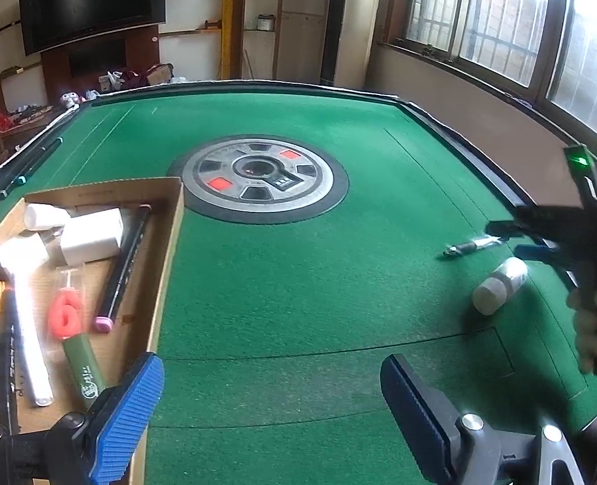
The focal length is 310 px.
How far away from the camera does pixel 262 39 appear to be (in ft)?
6.58

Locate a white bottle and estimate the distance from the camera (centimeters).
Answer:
[499,286], 24.6 centimeters

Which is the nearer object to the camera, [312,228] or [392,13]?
[312,228]

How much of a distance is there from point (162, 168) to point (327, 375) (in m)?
0.33

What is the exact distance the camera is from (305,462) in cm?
15.2

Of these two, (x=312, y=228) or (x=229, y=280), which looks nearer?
(x=229, y=280)

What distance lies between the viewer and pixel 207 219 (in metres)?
0.31

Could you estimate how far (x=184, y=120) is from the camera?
0.52m

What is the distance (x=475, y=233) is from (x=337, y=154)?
227 mm

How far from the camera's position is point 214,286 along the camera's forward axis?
0.808 feet

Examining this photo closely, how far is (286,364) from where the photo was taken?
0.664 feet

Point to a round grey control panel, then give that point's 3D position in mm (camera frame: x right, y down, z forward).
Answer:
[263,174], at (-43, -85, 385)

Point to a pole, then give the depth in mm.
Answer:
[32,166], 358 mm

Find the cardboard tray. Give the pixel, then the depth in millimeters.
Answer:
(165, 275), 211 millimeters

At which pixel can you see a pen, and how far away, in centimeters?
(473, 244), 32.7 centimeters

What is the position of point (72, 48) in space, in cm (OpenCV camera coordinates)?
(-174.1, -163.3, 167.4)

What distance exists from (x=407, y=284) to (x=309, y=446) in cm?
17.0

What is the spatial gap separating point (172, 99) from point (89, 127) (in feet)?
0.67

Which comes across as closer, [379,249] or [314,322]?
[314,322]

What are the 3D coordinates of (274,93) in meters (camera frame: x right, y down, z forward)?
(-0.053, -0.367, 0.707)

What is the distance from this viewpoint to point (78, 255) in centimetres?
22.8

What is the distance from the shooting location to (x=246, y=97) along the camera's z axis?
0.65 metres
